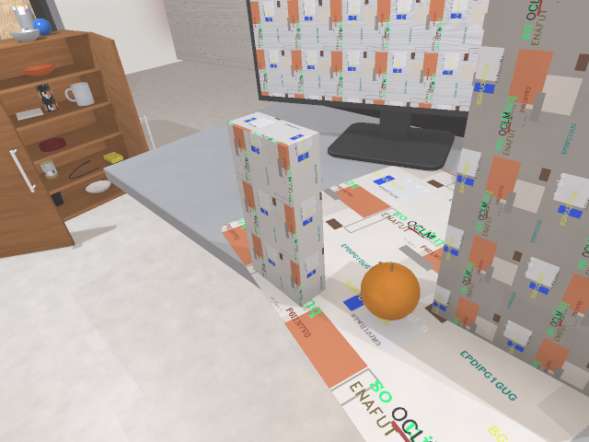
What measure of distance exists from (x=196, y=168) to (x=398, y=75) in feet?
1.354

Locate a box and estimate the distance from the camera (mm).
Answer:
(281, 202), 358 mm

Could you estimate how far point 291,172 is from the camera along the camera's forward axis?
1.084ft

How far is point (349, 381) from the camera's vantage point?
346 mm

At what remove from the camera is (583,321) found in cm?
29.1

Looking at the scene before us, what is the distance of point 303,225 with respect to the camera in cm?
36.9

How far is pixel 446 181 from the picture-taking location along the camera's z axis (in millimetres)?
624

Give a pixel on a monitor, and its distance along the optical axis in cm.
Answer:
(373, 68), 68.6 cm

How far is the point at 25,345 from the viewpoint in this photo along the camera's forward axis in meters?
1.211

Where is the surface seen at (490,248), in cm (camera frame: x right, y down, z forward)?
(16.5, 2.3, 32.0)

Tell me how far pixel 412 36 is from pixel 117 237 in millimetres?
1483

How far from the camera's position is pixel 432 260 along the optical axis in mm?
471

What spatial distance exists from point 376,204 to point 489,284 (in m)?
0.264

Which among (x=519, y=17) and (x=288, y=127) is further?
(x=288, y=127)

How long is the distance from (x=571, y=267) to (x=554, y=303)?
0.039 m

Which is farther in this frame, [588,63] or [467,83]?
[467,83]

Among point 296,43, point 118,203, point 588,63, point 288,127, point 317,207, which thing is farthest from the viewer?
point 118,203

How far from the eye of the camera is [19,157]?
1.399 m

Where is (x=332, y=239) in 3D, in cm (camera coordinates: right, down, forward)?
(5.3, 2.6, 52.0)
